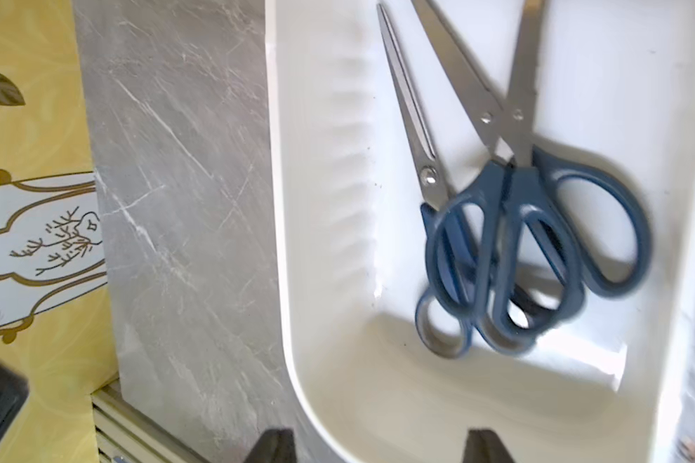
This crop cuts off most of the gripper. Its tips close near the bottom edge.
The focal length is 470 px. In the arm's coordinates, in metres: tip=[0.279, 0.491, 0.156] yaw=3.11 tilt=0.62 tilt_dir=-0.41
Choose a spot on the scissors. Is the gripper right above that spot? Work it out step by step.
Scissors: pixel (517, 184)
Going straight down, the gripper lands at: (545, 241)
Error right in the picture ≈ -0.013 m
Error up in the picture ≈ 0.023 m
Picture right, in the arm's axes = (cos(yaw), sin(yaw)) = (cos(3.11), sin(3.11)) = (-1.000, 0.032)
Picture up, in the arm's axes = (-sin(yaw), cos(yaw)) = (-0.032, -1.000)
Move = error right × picture right + error up × picture up = -0.013 × (-1.000, 0.032) + 0.023 × (-0.032, -1.000) = (0.012, -0.023) m
New position = tip + move = (0.279, 0.491) + (0.012, -0.023) = (0.291, 0.468) m
Length of the move = √(0.012² + (-0.023)²) = 0.026 m
Lined up (within 0.02 m)? 0.026 ≥ 0.02, so no
